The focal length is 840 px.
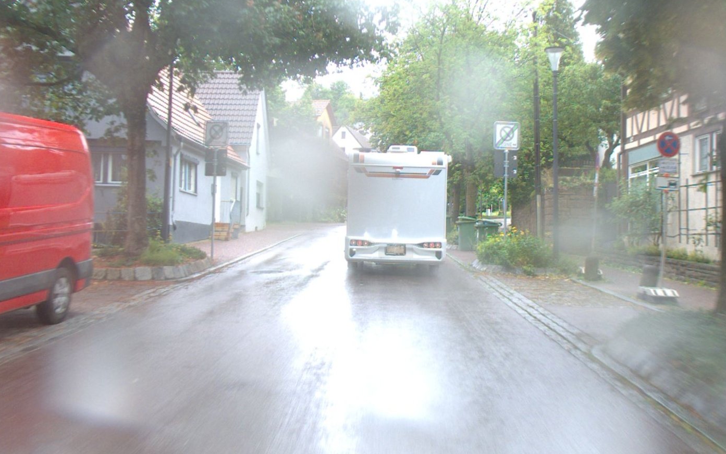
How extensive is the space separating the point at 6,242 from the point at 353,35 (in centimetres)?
778

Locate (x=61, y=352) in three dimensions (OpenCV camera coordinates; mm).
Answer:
(-3085, 1219, 8844)

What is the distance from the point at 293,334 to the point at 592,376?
3.64 m

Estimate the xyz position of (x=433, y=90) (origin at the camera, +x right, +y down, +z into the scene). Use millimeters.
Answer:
(2702, -5017, 32196)

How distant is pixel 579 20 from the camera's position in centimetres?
1034

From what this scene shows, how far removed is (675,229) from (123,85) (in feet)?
42.7

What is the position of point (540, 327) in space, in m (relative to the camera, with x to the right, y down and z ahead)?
(2.29, 1.24, 10.77)

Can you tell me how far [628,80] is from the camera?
12.1 metres

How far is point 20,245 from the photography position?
9559mm

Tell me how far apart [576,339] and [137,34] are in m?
11.4

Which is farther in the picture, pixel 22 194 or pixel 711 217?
pixel 711 217

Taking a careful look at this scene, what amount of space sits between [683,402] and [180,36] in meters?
12.1

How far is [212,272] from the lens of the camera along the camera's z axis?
18.7m

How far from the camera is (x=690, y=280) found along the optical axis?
1704 centimetres

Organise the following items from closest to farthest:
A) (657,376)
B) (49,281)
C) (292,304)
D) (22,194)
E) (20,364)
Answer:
1. (657,376)
2. (20,364)
3. (22,194)
4. (49,281)
5. (292,304)

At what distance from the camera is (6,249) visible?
9.31 m

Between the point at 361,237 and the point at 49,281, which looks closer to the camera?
the point at 49,281

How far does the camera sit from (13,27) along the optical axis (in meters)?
16.8

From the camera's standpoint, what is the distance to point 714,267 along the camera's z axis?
53.0 ft

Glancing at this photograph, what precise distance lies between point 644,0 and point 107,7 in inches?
370

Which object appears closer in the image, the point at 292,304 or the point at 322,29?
the point at 292,304

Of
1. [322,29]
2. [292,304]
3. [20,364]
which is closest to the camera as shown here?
[20,364]

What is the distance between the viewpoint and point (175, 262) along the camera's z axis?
17040 mm
